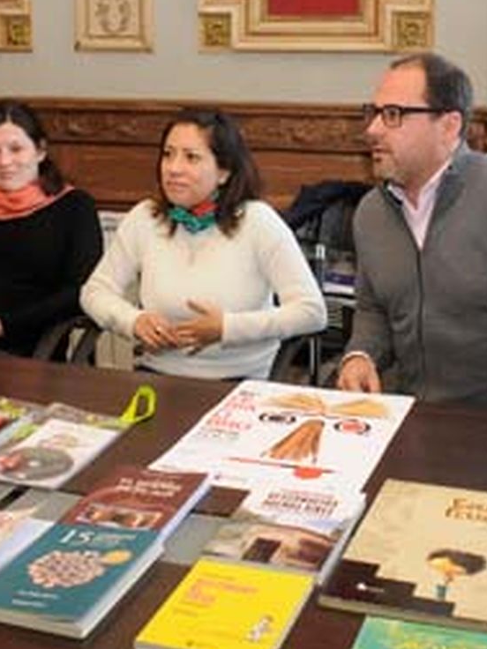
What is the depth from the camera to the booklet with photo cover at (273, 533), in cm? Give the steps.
Opposite edges: (203, 555), (364, 495)
Actual span parallel to the image plane ≈ 22.2 cm
Apparent span = √((364 - 203)² + (555 - 495)²) = 172 px
Focal length ≈ 1100 px
Depth = focal length × actual span / apparent span = 1100 × 22.2 / 172 = 142.0 cm
